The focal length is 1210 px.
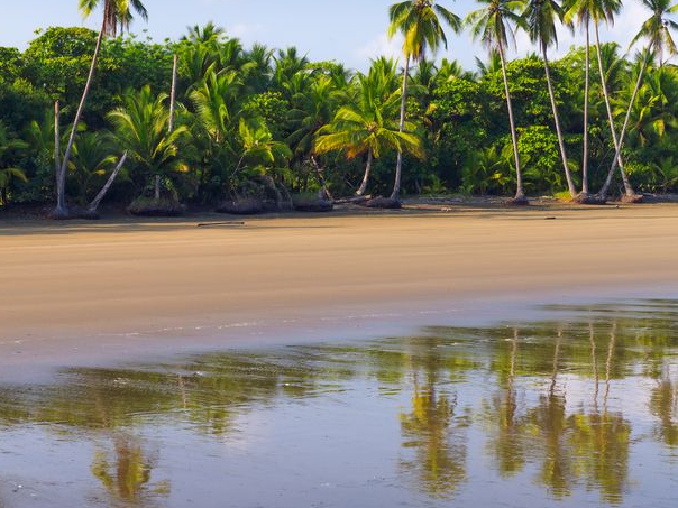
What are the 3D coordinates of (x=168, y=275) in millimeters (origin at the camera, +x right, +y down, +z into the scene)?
(-2208, 278, 15638)

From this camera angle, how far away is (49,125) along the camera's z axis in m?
38.0

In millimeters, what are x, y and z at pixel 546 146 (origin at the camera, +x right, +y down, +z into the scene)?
(9484, -4943, 55733)

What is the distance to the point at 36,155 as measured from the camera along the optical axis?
37807 millimetres

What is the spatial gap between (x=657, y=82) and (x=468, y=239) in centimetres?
3800

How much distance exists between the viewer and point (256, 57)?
5716 centimetres

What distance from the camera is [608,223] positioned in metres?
33.4

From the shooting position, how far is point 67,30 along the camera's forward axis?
4548cm

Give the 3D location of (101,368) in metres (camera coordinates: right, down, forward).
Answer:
(-1.58, 0.76, 8.02)

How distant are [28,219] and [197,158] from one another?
5.70 meters

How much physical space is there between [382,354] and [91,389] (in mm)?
2393

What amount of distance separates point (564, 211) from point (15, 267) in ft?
100

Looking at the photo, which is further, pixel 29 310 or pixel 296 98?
pixel 296 98

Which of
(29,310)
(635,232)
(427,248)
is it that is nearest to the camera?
(29,310)

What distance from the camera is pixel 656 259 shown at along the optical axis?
62.6 feet

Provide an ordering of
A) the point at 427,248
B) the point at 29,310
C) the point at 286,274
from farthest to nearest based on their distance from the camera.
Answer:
the point at 427,248, the point at 286,274, the point at 29,310

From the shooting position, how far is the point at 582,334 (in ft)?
32.7

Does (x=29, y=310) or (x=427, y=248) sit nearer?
(x=29, y=310)

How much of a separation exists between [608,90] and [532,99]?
6706 millimetres

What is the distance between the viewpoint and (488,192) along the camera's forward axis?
2234 inches

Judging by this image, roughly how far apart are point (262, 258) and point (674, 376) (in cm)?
1180

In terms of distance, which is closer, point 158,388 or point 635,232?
point 158,388

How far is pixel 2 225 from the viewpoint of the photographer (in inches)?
1294
